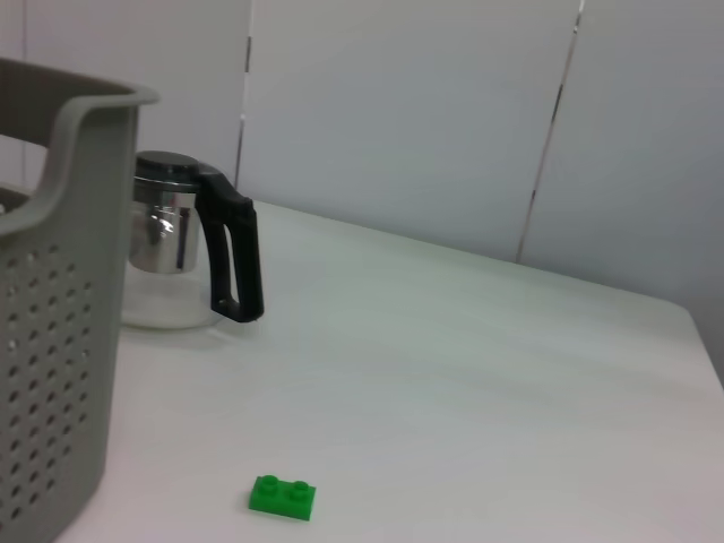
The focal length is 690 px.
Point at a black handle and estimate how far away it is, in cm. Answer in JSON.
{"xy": [222, 208], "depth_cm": 48.0}
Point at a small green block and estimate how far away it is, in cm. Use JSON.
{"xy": [275, 497], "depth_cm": 34.8}
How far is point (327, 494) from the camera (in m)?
0.369
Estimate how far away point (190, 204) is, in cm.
49.4
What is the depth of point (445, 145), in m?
0.862
